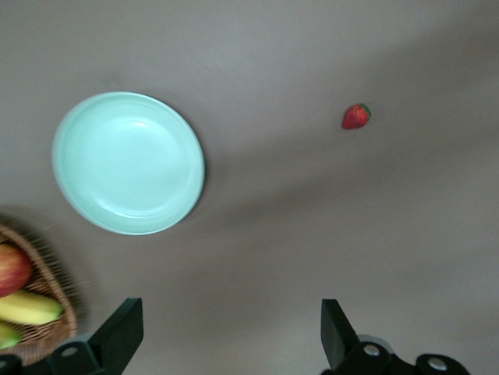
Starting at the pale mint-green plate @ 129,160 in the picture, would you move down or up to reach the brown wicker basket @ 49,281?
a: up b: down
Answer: b
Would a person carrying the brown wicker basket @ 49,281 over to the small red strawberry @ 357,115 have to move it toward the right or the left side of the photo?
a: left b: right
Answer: b
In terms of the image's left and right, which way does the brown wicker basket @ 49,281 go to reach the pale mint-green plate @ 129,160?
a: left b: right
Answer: b
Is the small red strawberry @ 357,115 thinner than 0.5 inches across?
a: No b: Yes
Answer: a
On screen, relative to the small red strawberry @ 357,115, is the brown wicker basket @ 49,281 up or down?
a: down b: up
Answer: a
